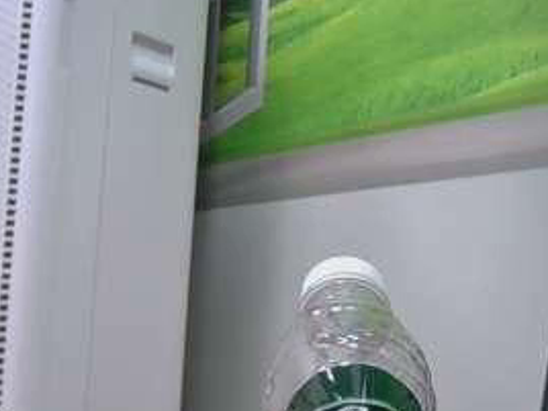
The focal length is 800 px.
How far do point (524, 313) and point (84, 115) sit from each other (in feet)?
2.15

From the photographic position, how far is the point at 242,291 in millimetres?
1472

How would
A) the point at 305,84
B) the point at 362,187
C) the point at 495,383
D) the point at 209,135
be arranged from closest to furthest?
the point at 495,383, the point at 362,187, the point at 305,84, the point at 209,135

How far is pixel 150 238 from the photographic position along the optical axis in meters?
1.20

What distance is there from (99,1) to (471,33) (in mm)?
529

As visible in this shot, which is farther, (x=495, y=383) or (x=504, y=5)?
(x=504, y=5)

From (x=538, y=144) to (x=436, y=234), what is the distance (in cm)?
19.5

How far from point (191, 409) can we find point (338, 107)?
64.1 centimetres

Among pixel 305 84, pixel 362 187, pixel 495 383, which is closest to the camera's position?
pixel 495 383

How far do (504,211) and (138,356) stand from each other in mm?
560

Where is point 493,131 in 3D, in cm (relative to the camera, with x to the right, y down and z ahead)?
(30.7, -10.1, 112.7)

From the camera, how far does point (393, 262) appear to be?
1212mm

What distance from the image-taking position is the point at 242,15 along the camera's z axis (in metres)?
1.59

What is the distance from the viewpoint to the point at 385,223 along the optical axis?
1.25m

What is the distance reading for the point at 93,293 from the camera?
1121mm

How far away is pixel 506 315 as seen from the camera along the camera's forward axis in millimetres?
1061

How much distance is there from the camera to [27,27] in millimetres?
1119

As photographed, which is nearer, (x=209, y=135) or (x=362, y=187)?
(x=362, y=187)

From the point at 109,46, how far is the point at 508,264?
634 mm

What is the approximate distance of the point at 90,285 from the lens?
3.673 feet

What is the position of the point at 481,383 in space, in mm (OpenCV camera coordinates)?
(286, 245, 1071)

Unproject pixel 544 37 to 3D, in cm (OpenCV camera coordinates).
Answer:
(36.4, -22.3, 109.5)

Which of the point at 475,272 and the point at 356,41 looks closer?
the point at 475,272
